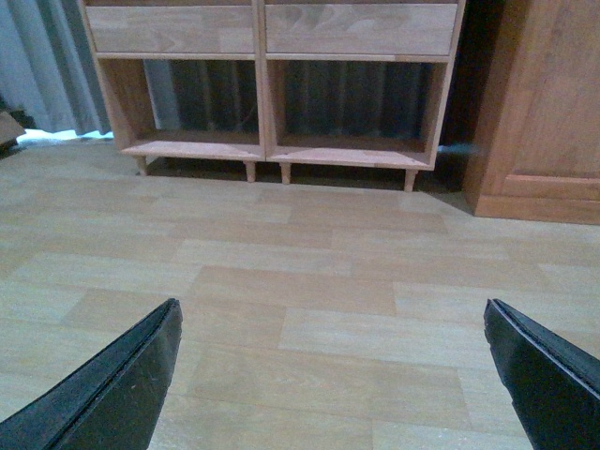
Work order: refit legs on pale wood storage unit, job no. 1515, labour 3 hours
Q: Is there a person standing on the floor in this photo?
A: No, there is nobody in the photo.
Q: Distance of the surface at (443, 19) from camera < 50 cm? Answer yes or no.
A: no
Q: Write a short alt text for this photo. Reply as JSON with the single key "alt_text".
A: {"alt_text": "A wood-look floor with a pale wooden storage unit on short legs, a browner cabinet to the right and blue-grey curtains behind."}
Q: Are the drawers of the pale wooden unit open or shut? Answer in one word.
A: Shut
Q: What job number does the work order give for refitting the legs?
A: The job number is 1515.
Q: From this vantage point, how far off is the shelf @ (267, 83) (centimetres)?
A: roughly 121.9 cm
